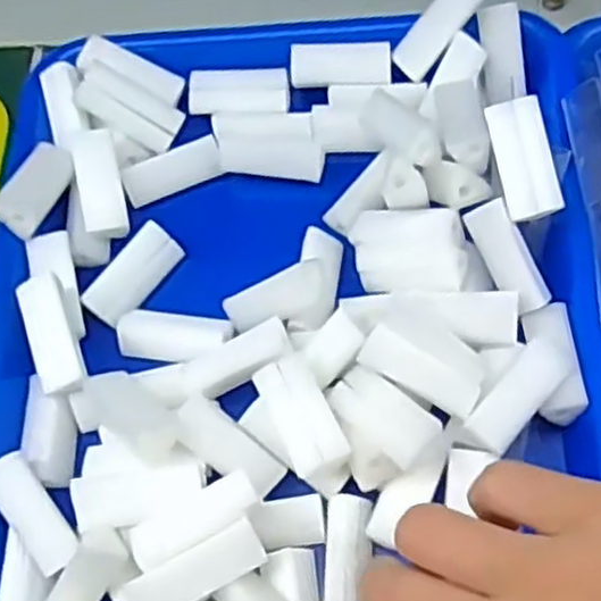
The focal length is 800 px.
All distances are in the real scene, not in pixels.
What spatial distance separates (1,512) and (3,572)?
0.84 inches

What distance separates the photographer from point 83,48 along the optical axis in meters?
0.382

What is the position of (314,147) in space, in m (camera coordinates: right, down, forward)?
(0.007, -0.068, 0.366)

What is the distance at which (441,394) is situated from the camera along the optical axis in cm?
28.5

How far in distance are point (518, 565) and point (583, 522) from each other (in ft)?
0.067

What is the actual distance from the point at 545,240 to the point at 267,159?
0.128 meters

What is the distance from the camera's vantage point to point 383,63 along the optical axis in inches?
14.66

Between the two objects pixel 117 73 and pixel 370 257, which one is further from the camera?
pixel 117 73

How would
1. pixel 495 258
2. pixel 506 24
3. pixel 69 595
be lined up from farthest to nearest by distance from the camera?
pixel 506 24
pixel 495 258
pixel 69 595

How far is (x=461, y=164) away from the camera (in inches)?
12.50

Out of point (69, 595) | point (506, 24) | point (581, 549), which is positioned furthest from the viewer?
point (506, 24)

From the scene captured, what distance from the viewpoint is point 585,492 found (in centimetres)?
20.5

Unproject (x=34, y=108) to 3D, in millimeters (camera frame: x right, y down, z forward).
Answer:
(-118, -86, 385)

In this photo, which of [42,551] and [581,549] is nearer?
[581,549]

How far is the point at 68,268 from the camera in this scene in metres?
0.351

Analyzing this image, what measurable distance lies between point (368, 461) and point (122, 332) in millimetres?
124

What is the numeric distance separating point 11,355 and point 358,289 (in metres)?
0.144

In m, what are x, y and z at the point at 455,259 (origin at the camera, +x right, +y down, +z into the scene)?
(0.062, -0.016, 0.316)

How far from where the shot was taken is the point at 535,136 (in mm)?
305

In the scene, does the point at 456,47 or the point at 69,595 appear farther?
the point at 456,47

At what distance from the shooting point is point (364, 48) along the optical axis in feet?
1.225

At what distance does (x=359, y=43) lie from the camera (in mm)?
374
